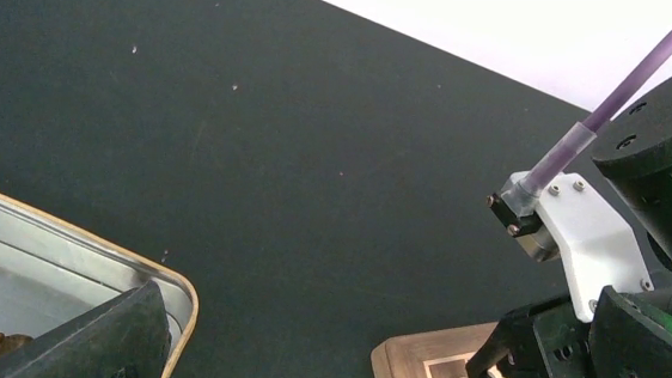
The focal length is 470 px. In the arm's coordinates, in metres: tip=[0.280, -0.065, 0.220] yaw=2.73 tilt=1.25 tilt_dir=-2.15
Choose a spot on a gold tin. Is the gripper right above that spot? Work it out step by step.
Gold tin: at (126, 258)
Where the gripper would land: below the picture
Offset right in the picture ~ -0.067 m
Offset up in the picture ~ 0.085 m
Picture right, in the arm's axes = (cos(yaw), sin(yaw)) = (cos(2.73), sin(2.73)) = (-0.916, 0.400)
Picture up, in the arm's axes = (-sin(yaw), cos(yaw)) = (-0.400, -0.916)
Move = offset right * picture right + offset up * picture up = -0.067 * (-0.916, 0.400) + 0.085 * (-0.400, -0.916) = (0.027, -0.105) m
New position = tip + move = (0.280, -0.065) + (0.027, -0.105) = (0.307, -0.170) m
Distance to move = sqrt(0.027**2 + (-0.105)**2) = 0.108 m
Lined up (within 0.02 m)? 0.108 >= 0.02, so no
